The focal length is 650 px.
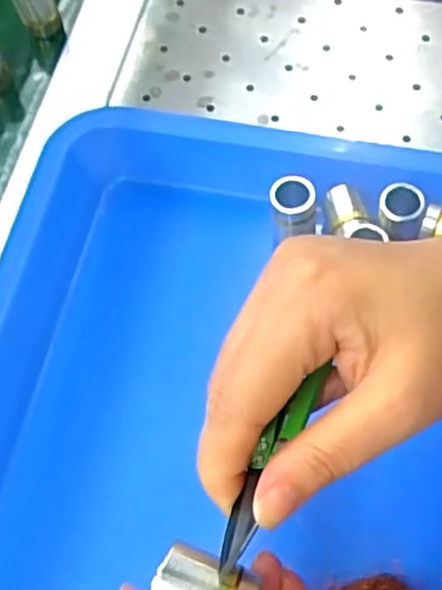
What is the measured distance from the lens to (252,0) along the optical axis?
475 mm

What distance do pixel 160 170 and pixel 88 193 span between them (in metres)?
0.041

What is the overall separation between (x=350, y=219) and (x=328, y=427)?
18.3cm

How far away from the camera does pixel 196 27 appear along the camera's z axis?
46.7 centimetres

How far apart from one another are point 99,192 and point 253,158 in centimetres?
8.6

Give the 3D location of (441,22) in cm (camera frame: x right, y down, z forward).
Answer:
(14.2, -16.6, 44.5)

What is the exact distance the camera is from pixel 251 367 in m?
0.185

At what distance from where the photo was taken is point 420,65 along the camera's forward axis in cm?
42.9

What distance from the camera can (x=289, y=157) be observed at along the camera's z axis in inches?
14.53

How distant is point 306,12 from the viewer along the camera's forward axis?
464 mm

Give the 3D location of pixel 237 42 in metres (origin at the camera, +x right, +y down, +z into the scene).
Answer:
(0.015, -0.150, 0.457)

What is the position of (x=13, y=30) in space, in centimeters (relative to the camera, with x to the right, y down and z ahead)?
(-12.8, -16.2, 50.2)

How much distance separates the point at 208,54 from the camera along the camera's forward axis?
1.487 ft

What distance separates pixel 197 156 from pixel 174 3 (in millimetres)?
143

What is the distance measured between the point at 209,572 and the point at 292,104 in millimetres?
311

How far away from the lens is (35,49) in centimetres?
49.3

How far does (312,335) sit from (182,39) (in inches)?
12.90

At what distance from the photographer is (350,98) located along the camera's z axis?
0.423 meters
